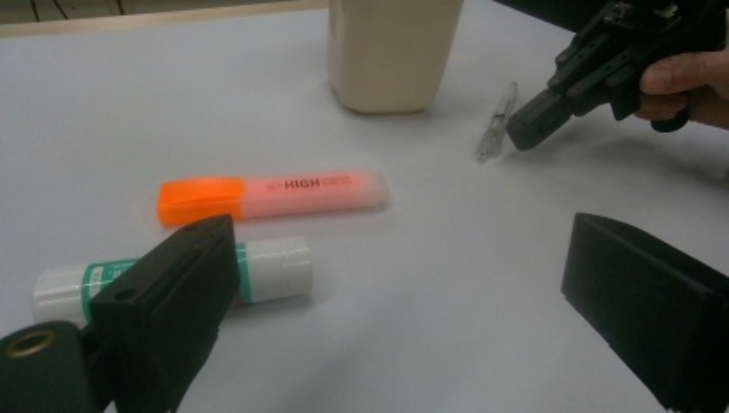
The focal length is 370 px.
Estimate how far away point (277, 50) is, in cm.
36.1
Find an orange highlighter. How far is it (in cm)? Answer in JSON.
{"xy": [196, 198], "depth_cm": 18.8}
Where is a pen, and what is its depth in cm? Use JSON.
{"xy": [489, 145], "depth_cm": 28.8}
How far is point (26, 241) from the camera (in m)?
0.173
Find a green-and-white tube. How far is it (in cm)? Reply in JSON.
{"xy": [274, 260], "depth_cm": 15.4}
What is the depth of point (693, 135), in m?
0.353
